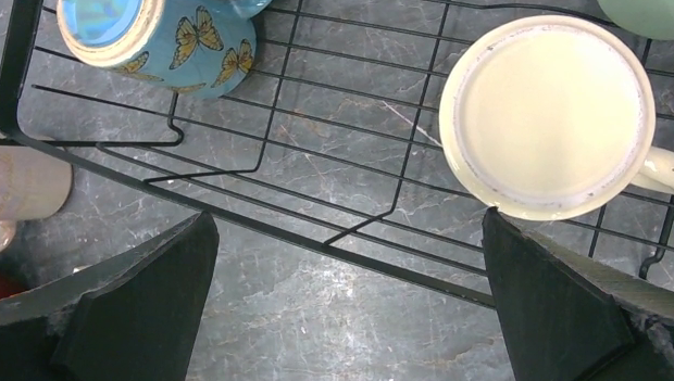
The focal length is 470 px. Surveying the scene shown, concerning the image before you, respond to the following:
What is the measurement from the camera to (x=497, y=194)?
23.0 centimetres

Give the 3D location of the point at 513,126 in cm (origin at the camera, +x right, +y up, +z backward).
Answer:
(8.7, 3.2, -22.7)

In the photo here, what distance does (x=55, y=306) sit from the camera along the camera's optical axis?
0.252 feet

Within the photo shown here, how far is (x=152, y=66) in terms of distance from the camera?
0.302 m

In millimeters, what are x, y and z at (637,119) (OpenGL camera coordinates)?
(141, 33, -213)

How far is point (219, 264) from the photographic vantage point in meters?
0.419

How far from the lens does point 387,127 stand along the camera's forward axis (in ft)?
1.195

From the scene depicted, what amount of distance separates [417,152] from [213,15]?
0.578 ft

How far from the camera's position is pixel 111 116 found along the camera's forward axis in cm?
46.3

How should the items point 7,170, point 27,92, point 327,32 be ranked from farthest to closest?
point 27,92
point 7,170
point 327,32

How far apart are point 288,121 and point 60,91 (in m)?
0.264

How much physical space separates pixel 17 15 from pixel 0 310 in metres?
0.288

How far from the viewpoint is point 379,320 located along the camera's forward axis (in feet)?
1.207

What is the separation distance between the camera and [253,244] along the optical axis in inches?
16.02

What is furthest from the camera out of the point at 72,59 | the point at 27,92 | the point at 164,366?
the point at 27,92

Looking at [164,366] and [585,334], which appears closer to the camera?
[585,334]

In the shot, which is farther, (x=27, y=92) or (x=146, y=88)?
(x=27, y=92)

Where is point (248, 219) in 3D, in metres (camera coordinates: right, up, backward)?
(-0.045, -0.015, -0.241)

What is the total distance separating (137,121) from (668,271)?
45.1cm

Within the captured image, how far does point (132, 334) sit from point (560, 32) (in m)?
0.221

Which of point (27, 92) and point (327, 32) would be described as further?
point (27, 92)

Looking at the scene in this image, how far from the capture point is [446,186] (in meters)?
0.349

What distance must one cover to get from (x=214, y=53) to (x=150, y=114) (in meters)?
0.149
